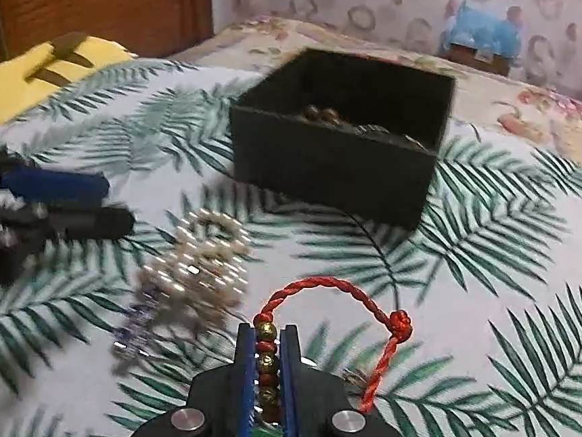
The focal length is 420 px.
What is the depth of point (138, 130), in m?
0.342
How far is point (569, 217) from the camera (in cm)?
24.5
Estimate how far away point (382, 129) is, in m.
0.323
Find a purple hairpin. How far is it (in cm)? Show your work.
Location: (142, 320)
Edges: (139, 270), (225, 325)
Apparent size = √((225 − 139)² + (325 − 270)²) = 102 px
Actual size ≈ 5.0 cm
Distance = focal length × actual size / apparent size = 420 × 5.0 / 102 = 20.6 cm
